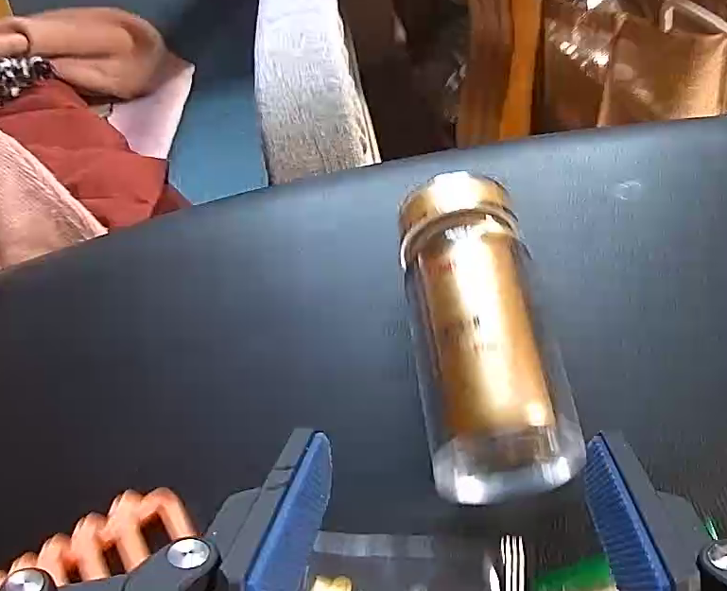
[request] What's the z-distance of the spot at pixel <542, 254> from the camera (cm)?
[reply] 23.8 cm
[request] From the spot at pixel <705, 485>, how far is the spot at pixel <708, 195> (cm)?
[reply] 14.3 cm
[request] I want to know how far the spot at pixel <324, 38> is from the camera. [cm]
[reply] 38.9 cm
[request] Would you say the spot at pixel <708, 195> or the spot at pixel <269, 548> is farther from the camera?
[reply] the spot at pixel <708, 195>
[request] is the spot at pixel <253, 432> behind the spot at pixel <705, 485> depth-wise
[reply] yes
